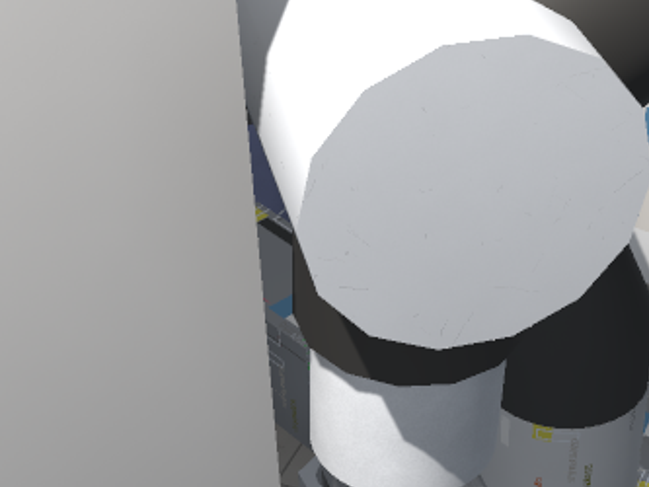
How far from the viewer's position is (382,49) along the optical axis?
34.0 centimetres

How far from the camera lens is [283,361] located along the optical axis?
822 millimetres

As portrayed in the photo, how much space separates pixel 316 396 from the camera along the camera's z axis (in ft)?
1.46

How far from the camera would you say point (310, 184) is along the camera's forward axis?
34.3 centimetres

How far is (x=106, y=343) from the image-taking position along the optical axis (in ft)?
1.27

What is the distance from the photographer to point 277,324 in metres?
0.81

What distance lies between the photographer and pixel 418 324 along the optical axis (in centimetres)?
37.5
